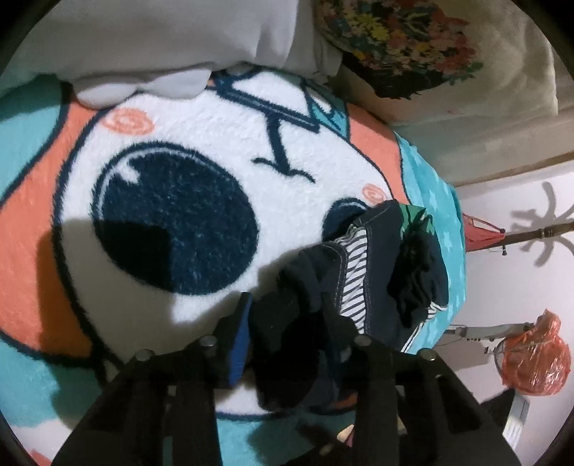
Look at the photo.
Can you tell me which is farther away, pixel column 246, row 398 or pixel column 434, row 308? Reply in plain English.
=> Given pixel column 246, row 398 and pixel column 434, row 308, the farther one from the lens is pixel column 434, row 308.
Is pixel column 407, row 148 out past 20 cm from the camera?
=> Yep
Taking depth into account, what's the distance between the plush cartoon blanket at pixel column 201, row 118 and pixel column 285, row 339? Reply in plain English.
=> Between the plush cartoon blanket at pixel column 201, row 118 and pixel column 285, row 339, the distance is 15.5 cm.
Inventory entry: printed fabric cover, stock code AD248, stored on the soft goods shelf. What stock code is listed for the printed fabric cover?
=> The stock code listed is AD248.
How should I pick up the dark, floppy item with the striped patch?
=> Pinch a loose fold gently.
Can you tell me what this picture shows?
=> Black gripper fingers reach toward a dark, soft item with a striped patch lying on a colorful cartoon-print fabric, with other items around the edges.
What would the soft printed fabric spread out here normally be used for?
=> A soft fabric like this is normally used as a cover or blanket to keep something warm or protected.
Taking depth into account, what's the distance between pixel column 157, row 113 and pixel column 407, row 148? Reply in plain English.
=> The estimated distance from pixel column 407, row 148 to pixel column 157, row 113 is 39.8 cm.
